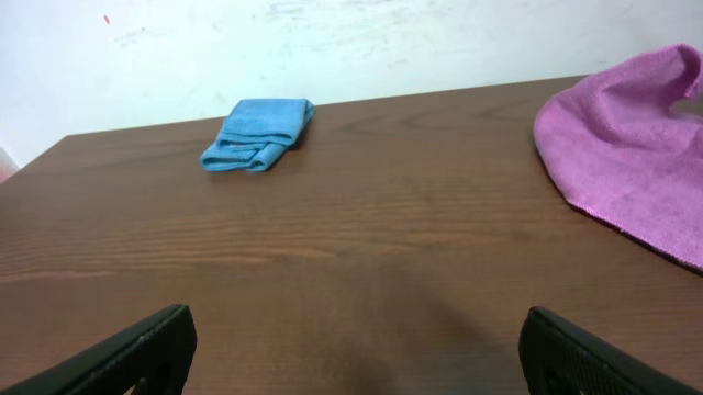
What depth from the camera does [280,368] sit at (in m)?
0.25

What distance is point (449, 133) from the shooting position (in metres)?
0.48

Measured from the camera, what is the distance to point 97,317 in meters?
0.31

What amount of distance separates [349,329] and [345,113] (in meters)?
0.39

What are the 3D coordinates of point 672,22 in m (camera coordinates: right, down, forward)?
(0.492, -0.272, 0.547)

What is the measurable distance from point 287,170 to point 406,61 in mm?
293

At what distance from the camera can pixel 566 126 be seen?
40.9cm

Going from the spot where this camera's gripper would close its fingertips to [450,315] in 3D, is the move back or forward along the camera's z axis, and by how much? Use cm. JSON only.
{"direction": "forward", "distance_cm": 17.3}

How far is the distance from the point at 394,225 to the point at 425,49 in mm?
365

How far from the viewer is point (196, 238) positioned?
1.235 feet

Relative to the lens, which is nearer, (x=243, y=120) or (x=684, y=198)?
(x=684, y=198)

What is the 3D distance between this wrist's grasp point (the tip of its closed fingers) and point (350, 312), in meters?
0.20

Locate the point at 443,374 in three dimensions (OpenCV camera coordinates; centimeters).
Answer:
(5.9, 11.7, 23.4)

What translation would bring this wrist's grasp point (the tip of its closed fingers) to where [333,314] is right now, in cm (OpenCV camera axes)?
(-1.5, 5.8, 18.7)

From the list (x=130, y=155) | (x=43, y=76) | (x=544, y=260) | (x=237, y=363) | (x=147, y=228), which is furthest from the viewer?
(x=43, y=76)

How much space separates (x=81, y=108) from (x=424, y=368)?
76.3cm

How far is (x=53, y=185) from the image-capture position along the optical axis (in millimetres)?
512

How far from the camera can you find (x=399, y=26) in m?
0.57

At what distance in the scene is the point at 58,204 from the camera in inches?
18.43

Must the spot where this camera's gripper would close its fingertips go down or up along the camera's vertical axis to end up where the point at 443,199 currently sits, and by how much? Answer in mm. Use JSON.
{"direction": "up", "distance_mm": 33}

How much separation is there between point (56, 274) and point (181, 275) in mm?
142

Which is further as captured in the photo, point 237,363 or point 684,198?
point 684,198

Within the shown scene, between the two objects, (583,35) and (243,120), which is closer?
(243,120)

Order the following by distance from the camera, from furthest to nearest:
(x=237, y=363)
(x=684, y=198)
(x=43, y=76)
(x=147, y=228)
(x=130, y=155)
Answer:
(x=43, y=76)
(x=130, y=155)
(x=147, y=228)
(x=684, y=198)
(x=237, y=363)

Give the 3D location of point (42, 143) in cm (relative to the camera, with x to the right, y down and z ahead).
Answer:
(-63.3, -11.1, 71.6)

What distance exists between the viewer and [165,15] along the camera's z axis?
22.53 inches

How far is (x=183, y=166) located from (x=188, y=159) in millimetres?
17
